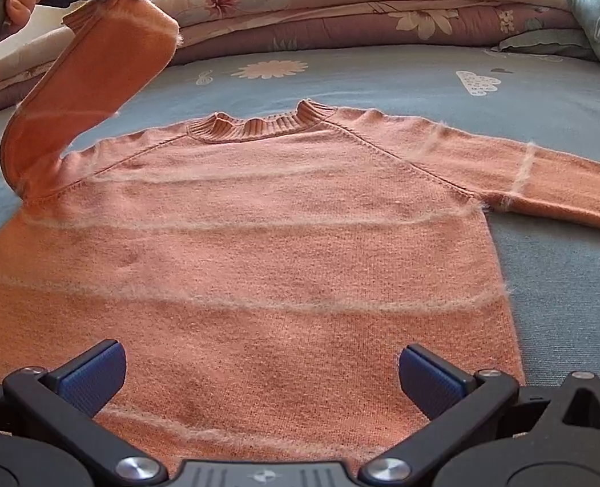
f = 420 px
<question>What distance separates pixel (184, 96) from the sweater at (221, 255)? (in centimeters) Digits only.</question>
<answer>50.4</answer>
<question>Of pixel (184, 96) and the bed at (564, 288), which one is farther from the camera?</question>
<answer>pixel (184, 96)</answer>
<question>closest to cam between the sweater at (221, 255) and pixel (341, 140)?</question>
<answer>sweater at (221, 255)</answer>
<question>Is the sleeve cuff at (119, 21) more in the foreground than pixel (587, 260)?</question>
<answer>no</answer>
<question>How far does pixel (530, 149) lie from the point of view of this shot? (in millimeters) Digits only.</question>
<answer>388</answer>
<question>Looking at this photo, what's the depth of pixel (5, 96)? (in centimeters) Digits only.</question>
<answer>110.5</answer>
